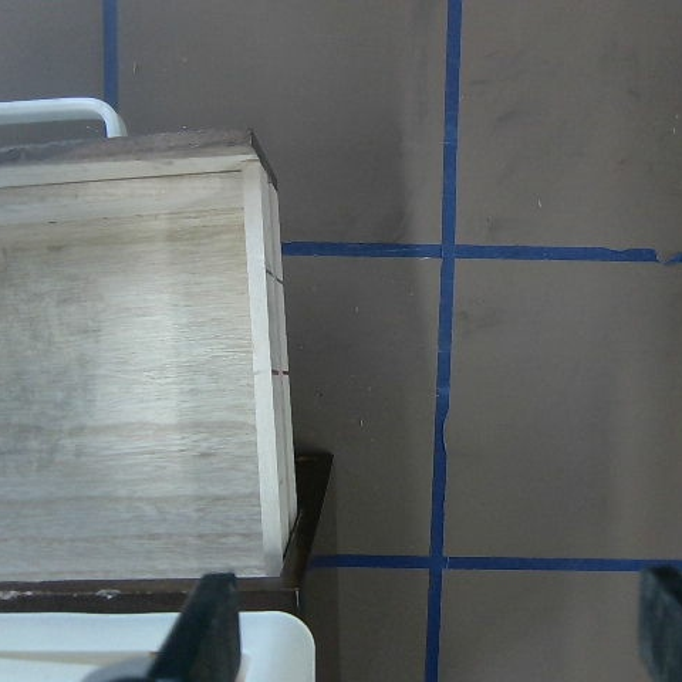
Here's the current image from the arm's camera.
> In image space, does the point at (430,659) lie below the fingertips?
Yes.
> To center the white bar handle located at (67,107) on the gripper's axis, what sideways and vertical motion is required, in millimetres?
The sideways and vertical offset from the gripper's axis to the white bar handle located at (67,107) is 182 millimetres left and 162 millimetres up.
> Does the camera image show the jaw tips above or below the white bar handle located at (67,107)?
The jaw tips appear below the white bar handle located at (67,107) in the camera image.
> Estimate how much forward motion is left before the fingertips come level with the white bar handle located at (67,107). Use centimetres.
Approximately 20.3 centimetres.
